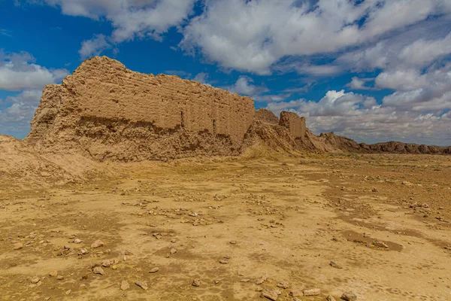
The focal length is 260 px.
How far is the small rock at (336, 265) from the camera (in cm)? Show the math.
Edge pixels: (329, 262), (342, 268)
Real size ≈ 20.0 cm
Size in the image = √((342 - 329)² + (268 - 262)²) = 14 px
Depth = focal length · real size / size in the image = 260 · 20.0 / 14 = 371.4 cm
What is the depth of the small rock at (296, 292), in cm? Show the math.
Edge pixels: (289, 293), (302, 292)
Real size ≈ 14.7 cm
Size in the image = √((302 - 289)² + (293 - 292)²) = 13 px
Depth = focal length · real size / size in the image = 260 · 14.7 / 13 = 294.0 cm
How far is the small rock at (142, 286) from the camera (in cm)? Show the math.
Edge pixels: (136, 281), (147, 289)
Real size ≈ 15.9 cm
Size in the image = √((147 - 136)² + (289 - 281)²) = 14 px
Depth = focal length · real size / size in the image = 260 · 15.9 / 14 = 295.3 cm
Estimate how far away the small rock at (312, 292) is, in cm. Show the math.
Edge pixels: (302, 292), (320, 291)
Real size ≈ 19.9 cm
Size in the image = √((320 - 302)² + (292 - 291)²) = 18 px
Depth = focal length · real size / size in the image = 260 · 19.9 / 18 = 287.4 cm
